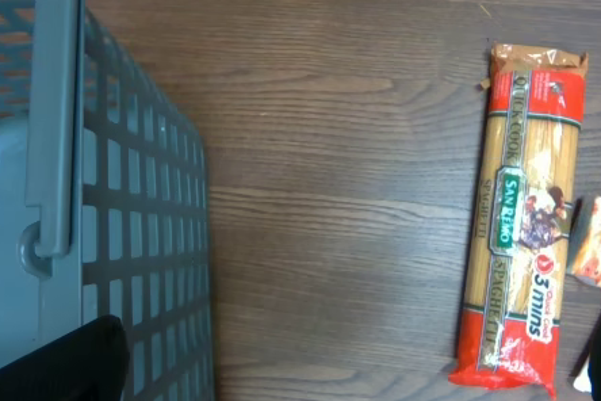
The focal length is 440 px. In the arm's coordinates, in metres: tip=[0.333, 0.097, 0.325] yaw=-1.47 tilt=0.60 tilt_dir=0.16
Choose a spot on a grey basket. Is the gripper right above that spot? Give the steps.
Grey basket: at (62, 233)
Spot straight below the gripper: (363, 269)
Gap right in the image ~ -0.111 m
Gap up in the image ~ 0.023 m
Image right, in the arm's axes = (cos(yaw), sin(yaw)) = (cos(-1.47), sin(-1.47)) = (0.101, -0.995)
Image up, in the arm's axes = (-sin(yaw), cos(yaw)) = (0.995, 0.101)
Move = gap right * image right + gap up * image up = -0.111 * (0.101, -0.995) + 0.023 * (0.995, 0.101) = (0.012, 0.113) m
Target = tip + move = (0.333, 0.097) + (0.012, 0.113) = (0.345, 0.210) m
Length of the move = sqrt(0.012**2 + 0.113**2) = 0.114 m
Lined up (within 0.02 m)? 0.114 >= 0.02, so no
